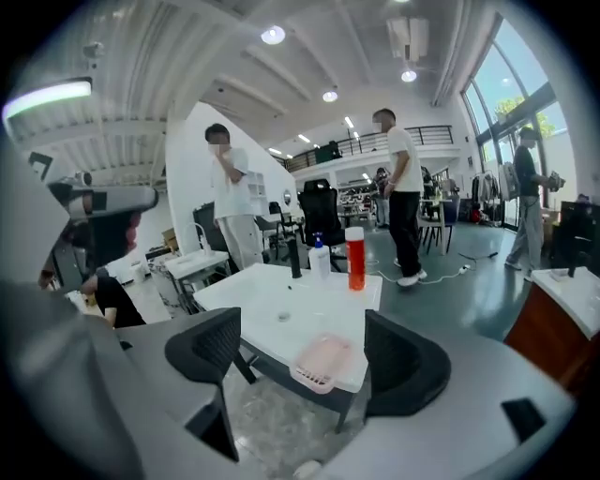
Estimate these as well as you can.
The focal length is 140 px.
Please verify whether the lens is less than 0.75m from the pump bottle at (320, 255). yes
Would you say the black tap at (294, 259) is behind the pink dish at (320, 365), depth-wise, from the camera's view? yes
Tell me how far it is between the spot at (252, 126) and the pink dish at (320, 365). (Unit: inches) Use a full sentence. The distance separating the spot at (252, 126) and the pink dish at (320, 365) is roughly 330.8in.
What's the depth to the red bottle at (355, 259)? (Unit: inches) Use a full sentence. The camera sees the red bottle at (355, 259) at a depth of 16.8in.
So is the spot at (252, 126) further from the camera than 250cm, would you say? yes
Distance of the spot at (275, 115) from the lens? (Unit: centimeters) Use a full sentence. The spot at (275, 115) sits 532.6cm from the camera.
